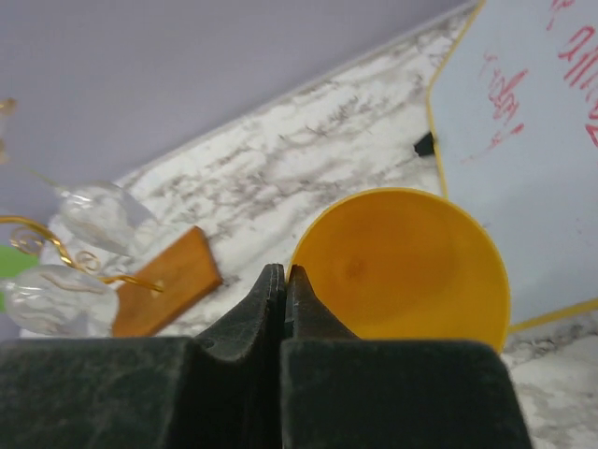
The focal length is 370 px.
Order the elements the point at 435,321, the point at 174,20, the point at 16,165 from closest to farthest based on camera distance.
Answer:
1. the point at 435,321
2. the point at 174,20
3. the point at 16,165

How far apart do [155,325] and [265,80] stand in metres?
0.465

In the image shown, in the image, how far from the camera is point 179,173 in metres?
0.738

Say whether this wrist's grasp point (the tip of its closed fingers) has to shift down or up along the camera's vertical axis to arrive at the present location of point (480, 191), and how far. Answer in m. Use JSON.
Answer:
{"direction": "up", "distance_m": 0.057}

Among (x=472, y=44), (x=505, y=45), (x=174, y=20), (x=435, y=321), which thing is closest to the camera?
(x=435, y=321)

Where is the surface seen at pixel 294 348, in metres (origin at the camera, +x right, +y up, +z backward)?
(-0.001, -0.011, -0.033)

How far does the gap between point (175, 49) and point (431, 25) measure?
425 millimetres

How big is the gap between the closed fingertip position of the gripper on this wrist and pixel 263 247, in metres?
0.417

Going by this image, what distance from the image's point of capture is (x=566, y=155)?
27.8 cm

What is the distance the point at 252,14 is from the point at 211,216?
13.05 inches

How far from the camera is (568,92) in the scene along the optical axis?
28.2 cm

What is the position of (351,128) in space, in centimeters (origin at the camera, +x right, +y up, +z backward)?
(8.0, 15.7, -58.5)

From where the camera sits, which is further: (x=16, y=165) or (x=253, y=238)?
(x=16, y=165)

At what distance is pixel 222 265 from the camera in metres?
0.584

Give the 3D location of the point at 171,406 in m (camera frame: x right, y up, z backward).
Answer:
(-0.012, -0.016, -0.032)

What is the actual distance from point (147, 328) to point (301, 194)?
321mm

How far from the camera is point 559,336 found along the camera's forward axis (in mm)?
353

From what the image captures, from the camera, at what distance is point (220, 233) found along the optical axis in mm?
616

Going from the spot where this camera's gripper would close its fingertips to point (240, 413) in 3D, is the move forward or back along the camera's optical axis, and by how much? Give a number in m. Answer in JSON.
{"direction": "back", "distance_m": 0.093}

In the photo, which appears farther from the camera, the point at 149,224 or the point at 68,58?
the point at 68,58

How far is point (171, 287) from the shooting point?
0.584m

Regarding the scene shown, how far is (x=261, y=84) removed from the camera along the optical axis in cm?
68.0

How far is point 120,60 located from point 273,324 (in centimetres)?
65.5

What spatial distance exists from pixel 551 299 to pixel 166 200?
0.645 m

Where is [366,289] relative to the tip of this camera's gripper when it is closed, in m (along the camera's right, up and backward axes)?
(0.038, -0.012, -0.036)

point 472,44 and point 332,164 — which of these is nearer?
point 472,44

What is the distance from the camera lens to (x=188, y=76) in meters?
0.642
